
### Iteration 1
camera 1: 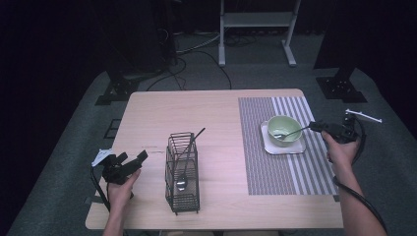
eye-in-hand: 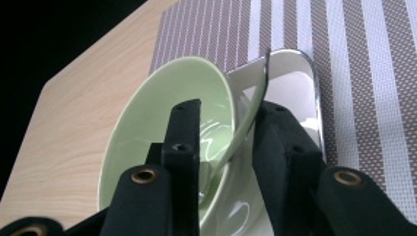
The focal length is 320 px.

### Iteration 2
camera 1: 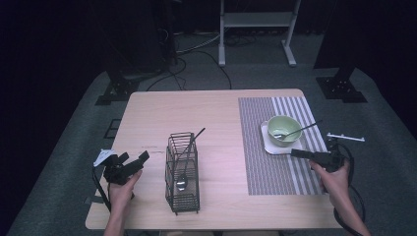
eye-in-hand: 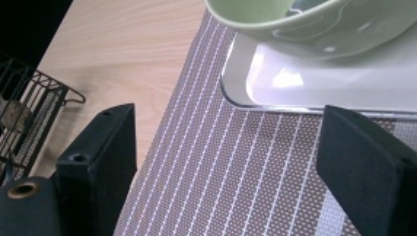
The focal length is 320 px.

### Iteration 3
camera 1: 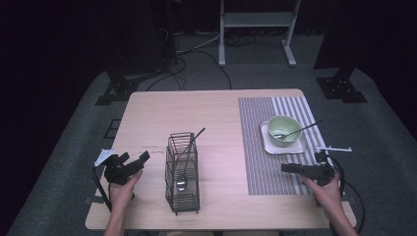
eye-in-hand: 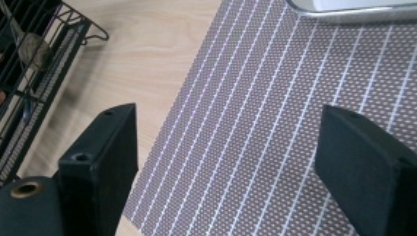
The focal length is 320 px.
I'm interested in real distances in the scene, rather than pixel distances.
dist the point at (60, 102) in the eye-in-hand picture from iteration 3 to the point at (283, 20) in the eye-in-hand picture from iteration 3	12.1 in
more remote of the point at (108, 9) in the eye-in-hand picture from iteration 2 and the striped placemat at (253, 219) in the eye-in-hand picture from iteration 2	the point at (108, 9) in the eye-in-hand picture from iteration 2
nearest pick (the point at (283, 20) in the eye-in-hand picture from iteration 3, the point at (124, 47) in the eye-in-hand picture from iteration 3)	the point at (283, 20) in the eye-in-hand picture from iteration 3
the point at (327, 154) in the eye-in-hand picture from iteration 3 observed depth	3.8 in
